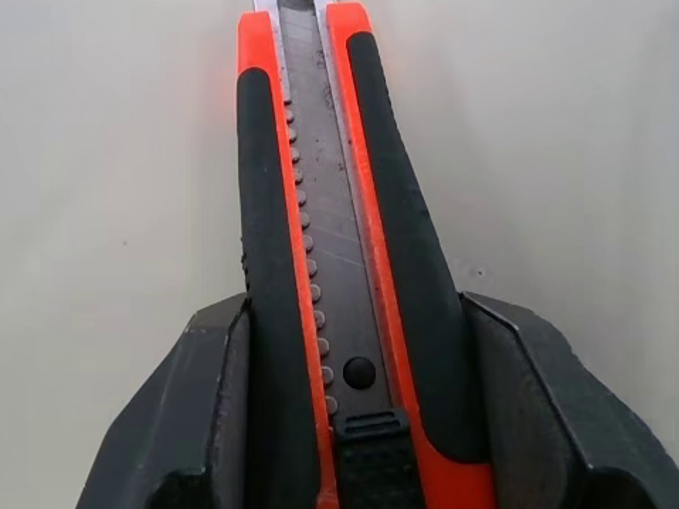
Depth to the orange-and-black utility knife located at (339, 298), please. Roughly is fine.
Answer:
~90 mm
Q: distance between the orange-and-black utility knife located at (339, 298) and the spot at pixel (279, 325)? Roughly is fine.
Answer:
~12 mm
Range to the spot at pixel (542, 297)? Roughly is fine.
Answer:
~107 mm
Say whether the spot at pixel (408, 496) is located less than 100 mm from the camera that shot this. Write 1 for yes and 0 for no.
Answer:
1
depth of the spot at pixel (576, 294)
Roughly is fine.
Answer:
~107 mm
